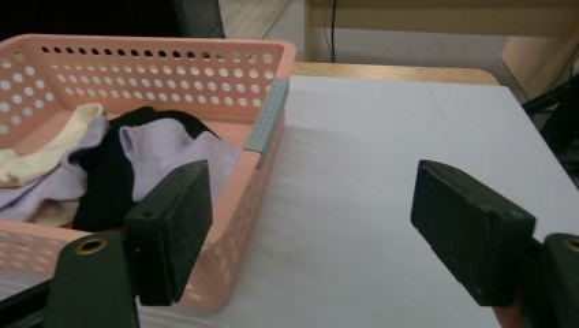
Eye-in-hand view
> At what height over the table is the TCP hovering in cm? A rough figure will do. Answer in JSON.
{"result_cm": 10}
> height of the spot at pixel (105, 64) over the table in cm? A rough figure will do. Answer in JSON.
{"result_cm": 6}
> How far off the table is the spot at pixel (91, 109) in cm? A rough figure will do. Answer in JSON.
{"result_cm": 3}
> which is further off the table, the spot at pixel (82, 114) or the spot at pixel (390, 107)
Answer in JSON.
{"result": "spot at pixel (82, 114)"}
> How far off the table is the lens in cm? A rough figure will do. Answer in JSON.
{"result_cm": 19}
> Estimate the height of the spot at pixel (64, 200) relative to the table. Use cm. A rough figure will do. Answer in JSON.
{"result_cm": 3}
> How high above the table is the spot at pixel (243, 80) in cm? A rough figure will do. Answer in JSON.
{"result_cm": 5}
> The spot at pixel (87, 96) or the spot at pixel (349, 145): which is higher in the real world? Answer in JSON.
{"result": "spot at pixel (87, 96)"}
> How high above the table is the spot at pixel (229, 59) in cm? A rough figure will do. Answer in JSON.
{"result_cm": 7}
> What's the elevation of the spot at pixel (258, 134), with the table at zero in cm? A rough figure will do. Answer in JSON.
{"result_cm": 8}
